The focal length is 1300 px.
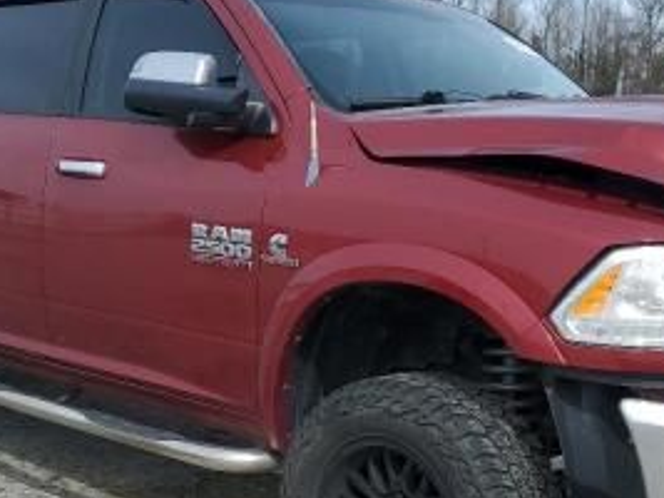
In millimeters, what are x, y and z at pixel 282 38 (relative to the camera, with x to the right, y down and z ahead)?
(-152, -639, 4031)

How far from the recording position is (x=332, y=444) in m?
3.51

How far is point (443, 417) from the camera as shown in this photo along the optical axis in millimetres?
3260

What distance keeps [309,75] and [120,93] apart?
83cm

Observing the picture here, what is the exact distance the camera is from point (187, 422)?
171 inches

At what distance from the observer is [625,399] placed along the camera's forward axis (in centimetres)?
303

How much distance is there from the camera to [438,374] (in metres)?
3.53

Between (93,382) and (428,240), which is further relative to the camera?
(93,382)

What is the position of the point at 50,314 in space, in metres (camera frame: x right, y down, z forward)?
(-0.99, 0.23, 4.56)

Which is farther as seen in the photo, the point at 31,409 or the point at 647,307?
the point at 31,409

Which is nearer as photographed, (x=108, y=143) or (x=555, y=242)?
(x=555, y=242)

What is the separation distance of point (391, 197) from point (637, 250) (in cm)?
72

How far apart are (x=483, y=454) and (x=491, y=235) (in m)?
0.54

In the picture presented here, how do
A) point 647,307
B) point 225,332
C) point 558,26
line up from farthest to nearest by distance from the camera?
point 558,26 → point 225,332 → point 647,307

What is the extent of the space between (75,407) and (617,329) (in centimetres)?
231

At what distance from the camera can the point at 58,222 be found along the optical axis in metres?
4.45

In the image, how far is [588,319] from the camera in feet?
9.93

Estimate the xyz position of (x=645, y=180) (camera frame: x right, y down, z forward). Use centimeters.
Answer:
(72, -16, 302)

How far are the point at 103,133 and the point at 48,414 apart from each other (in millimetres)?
994

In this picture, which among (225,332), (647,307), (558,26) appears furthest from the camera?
(558,26)

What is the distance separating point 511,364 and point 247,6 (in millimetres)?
1513

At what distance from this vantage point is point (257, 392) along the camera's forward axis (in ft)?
12.7

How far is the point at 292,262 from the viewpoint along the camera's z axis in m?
3.67
